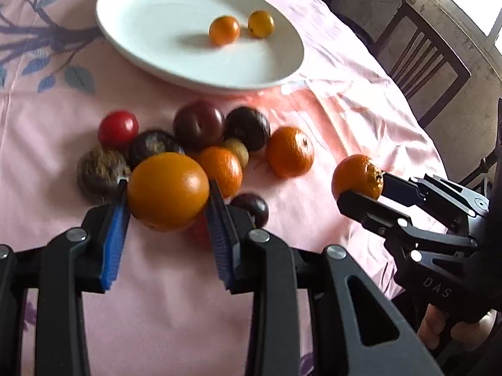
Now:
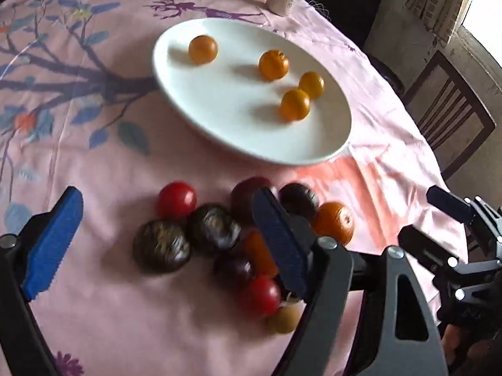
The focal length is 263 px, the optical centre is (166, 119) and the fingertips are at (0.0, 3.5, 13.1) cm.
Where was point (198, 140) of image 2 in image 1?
[142, 74]
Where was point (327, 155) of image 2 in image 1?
[278, 80]
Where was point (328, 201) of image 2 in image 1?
[283, 126]
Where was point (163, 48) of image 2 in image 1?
out of view
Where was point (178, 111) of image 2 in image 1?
[121, 50]
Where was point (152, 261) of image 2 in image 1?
[95, 188]
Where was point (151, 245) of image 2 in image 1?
[91, 170]
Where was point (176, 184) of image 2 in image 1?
[117, 113]
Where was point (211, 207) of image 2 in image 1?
[153, 132]
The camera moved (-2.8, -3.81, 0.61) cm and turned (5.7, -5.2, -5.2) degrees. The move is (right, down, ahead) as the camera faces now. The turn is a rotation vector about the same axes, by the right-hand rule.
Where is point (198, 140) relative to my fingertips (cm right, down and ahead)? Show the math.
In image 1: (142, 74)
Lens distortion: small
With the camera's turn undone = (142, 74) rotated by (-5.7, 5.2, 5.2) degrees = (169, 100)
Disparity in y = 100 - 140 = -40 px
Pixels from centre = 100 - 119 = -19 px
Depth = (focal length * move down - pixels from centre * move ahead) / disparity = (263 * (-3.81) - (-19) * 0.61) / (-40) = (-1002.03 - (-11.59)) / (-40) = -990.44 / (-40) = 24.8 cm
Right of the camera = (x - centre x) * depth / focal length = (198 - 166) * 24.8 / 263 = 3.0 cm
Down from the camera = (y - centre y) * depth / focal length = (140 - 119) * 24.8 / 263 = 2.0 cm
From the fingertips = (right, down, depth) - fingertips = (3.0, 2.0, 24.8) - (0.0, 3.5, 13.1) = (3.0, -1.5, 11.7) cm
Would the fingertips close on that exact spot? no
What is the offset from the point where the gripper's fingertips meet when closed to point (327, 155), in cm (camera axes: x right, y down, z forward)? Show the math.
In image 1: (278, 80)
Lens distortion: too large to triangulate
Estimated depth: about 21.5 cm
Right of the camera: about 15.4 cm
Down from the camera: about 3.5 cm
From the fingertips = (right, down, depth) - fingertips = (15.4, 3.5, 21.5) - (0.0, 3.5, 13.1) = (15.4, 0.0, 8.4) cm
Would the fingertips close on that exact spot? no
